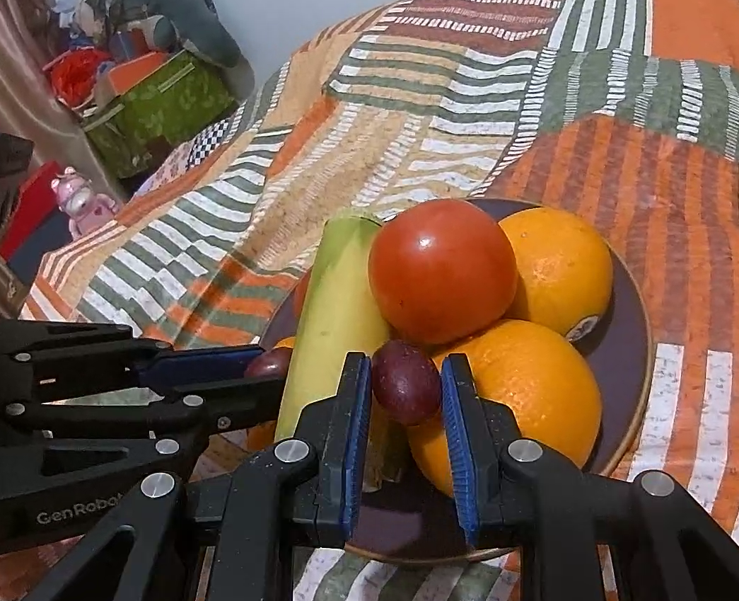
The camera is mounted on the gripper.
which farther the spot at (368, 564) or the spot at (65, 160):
spot at (65, 160)
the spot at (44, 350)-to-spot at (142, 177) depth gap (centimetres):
127
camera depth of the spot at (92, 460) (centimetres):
9
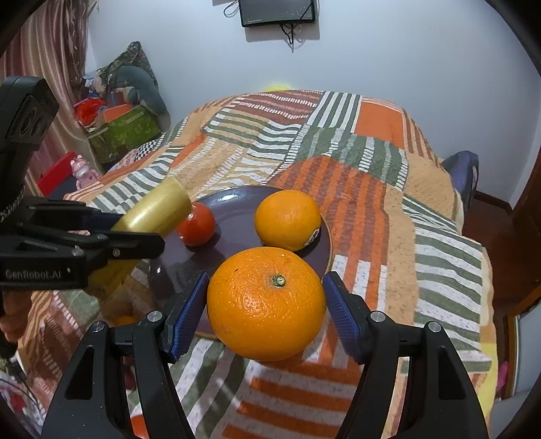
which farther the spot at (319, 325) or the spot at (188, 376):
spot at (188, 376)
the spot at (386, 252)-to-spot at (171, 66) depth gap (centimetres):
84
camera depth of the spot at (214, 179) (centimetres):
34
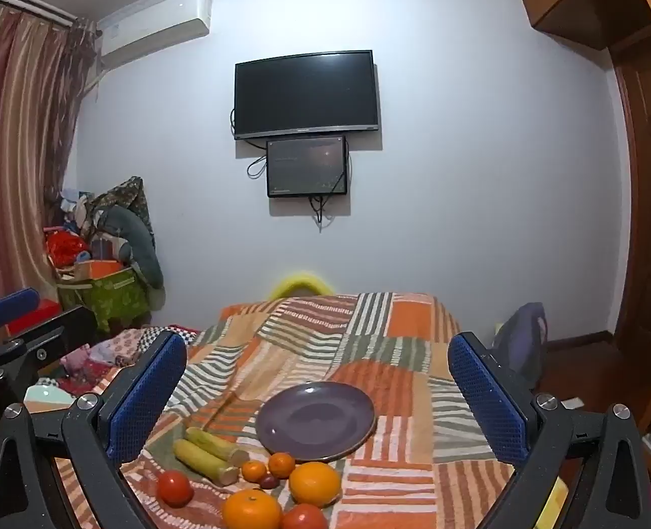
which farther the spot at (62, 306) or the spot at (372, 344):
spot at (62, 306)
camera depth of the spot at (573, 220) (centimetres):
136
